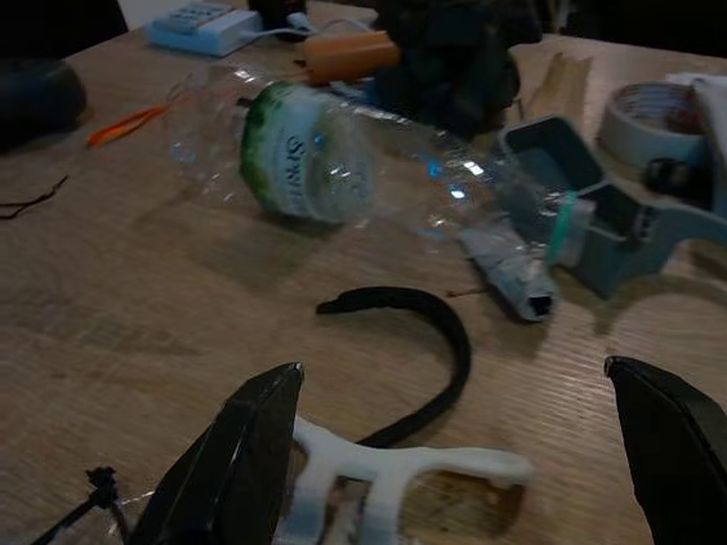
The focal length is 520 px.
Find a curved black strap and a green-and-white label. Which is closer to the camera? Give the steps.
Curved black strap: pixel (460, 354), depth ≈ 24.1 cm
Green-and-white label: pixel (322, 160), depth ≈ 27.9 cm
Depths: 24.1 < 27.9
Closer: curved black strap
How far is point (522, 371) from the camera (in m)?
0.239
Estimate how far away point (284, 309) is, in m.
0.269
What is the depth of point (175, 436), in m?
0.210
